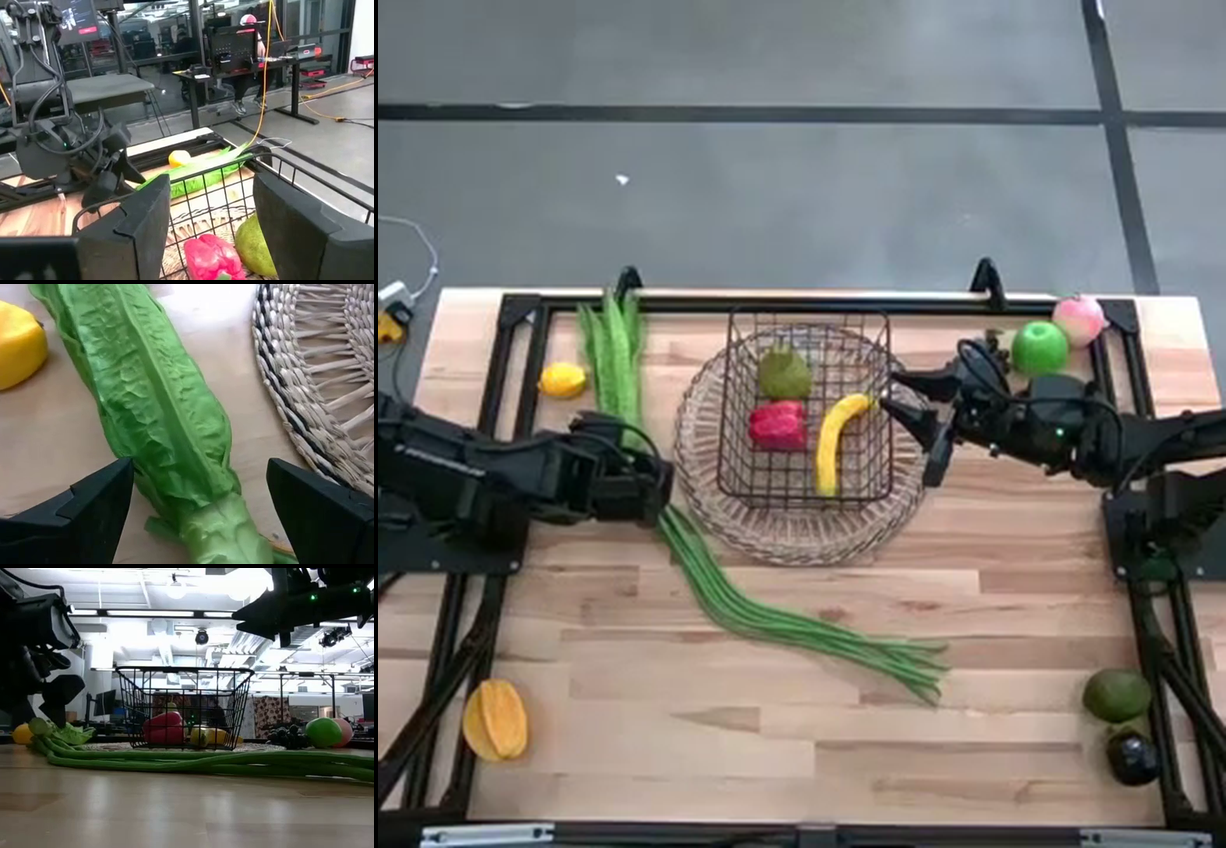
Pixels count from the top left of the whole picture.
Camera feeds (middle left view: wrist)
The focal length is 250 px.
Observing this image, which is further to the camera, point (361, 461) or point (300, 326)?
point (300, 326)

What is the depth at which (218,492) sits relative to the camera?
10.2 cm

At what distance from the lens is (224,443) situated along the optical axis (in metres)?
0.114

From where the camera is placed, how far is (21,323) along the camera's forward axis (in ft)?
0.512

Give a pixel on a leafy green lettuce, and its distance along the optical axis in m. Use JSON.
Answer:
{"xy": [157, 432], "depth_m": 0.109}

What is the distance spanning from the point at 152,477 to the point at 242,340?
129mm

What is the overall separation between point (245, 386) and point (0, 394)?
0.555ft

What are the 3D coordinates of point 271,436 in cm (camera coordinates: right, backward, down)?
(5.3, -15.9, 0.8)

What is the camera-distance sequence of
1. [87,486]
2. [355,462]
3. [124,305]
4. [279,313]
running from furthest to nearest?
[279,313], [355,462], [124,305], [87,486]

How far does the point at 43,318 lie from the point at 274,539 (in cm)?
22.6

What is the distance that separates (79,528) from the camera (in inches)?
2.39

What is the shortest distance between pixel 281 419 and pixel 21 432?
0.551 ft

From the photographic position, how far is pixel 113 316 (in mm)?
125

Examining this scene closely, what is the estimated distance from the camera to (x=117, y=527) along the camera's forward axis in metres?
0.086

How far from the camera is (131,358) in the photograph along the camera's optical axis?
0.388 feet

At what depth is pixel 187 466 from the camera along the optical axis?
105 millimetres

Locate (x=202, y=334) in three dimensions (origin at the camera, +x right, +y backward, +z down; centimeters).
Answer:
(1.2, -19.1, -6.7)

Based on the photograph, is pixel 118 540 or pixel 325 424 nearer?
pixel 118 540
